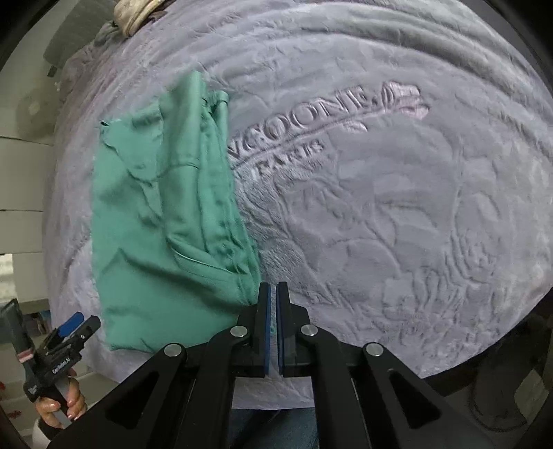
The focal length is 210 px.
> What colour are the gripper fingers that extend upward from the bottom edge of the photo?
Black
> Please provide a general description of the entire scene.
A green piece of fabric, partly folded over itself, lies on a grey quilted cover decorated with stitched lettering. Black gripper fingers extend from the bottom edge, and a hand is visible beside another black device with blue tips at the lower left. Pale panels are visible along the left side, and dark objects lie at the lower right.
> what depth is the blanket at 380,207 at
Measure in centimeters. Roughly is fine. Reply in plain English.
The blanket at 380,207 sits about 13 cm away.
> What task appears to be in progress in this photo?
A piece of fabric appears to be in the process of being folded on a bed-like surface.
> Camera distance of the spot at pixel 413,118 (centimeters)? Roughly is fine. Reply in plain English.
Maybe 13 cm.
